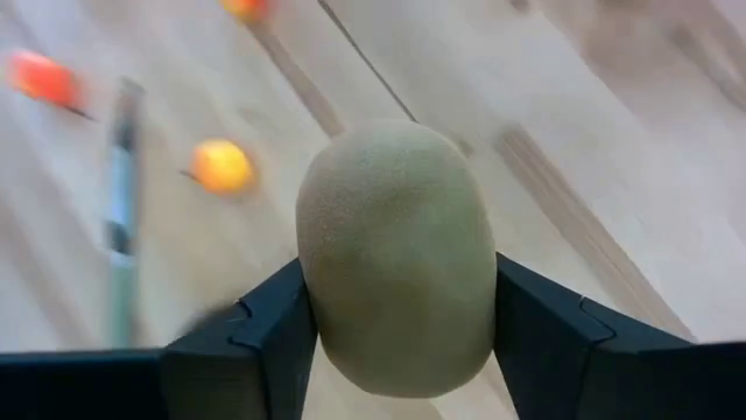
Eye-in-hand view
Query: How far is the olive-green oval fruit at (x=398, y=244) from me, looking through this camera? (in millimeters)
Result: 76 mm
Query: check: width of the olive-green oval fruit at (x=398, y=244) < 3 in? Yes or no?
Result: yes
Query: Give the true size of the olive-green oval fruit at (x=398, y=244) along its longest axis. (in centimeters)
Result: 6.3 cm
